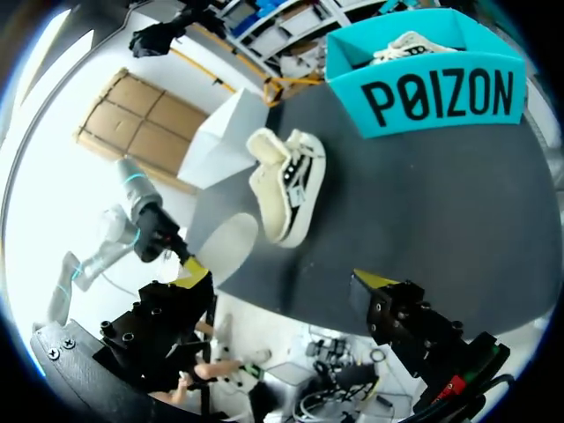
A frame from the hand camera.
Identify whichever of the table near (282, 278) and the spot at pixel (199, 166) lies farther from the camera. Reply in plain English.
Comparing the table near (282, 278) with the spot at pixel (199, 166), the object at greater depth is the spot at pixel (199, 166).
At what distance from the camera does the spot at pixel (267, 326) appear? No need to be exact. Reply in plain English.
The range from the camera to the spot at pixel (267, 326) is 117 cm.
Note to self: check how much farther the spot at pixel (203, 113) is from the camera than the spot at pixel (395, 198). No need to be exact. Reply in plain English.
Behind the spot at pixel (395, 198), at a greater camera distance, sits the spot at pixel (203, 113), by 130 cm.
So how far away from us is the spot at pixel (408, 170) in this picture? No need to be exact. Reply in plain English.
The spot at pixel (408, 170) appears at a camera distance of 26 cm.
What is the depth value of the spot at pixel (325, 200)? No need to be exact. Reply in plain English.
The distance between the lens and the spot at pixel (325, 200) is 36 cm.
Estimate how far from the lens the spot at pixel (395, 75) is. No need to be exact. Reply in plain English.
The image puts the spot at pixel (395, 75) at a depth of 18 cm.
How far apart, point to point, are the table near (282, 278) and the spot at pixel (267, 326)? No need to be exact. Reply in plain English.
Straight-line distance, the table near (282, 278) to the spot at pixel (267, 326): 109 cm.
